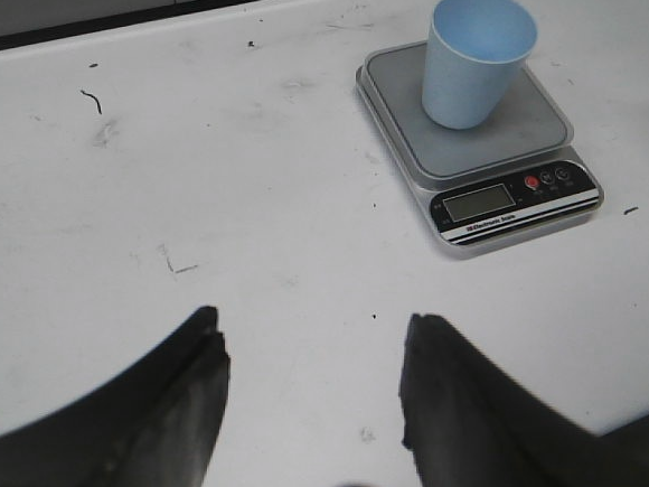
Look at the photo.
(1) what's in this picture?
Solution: A robot gripper's view of a marked white tabletop with a light blue cup sitting on a digital scale.
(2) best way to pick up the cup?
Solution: Close the fingers gently around its sides from above, then lift it straight up.
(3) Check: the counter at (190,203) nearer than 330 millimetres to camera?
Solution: no
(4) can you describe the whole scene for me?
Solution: A scuffed white work surface takes up most of the view, with dark marks scattered over it. At the upper right, a light blue cup stands on a silver electronic scale with a black control panel and a small display. Two dark, blurry gripper fingers reach in from the bottom edge.
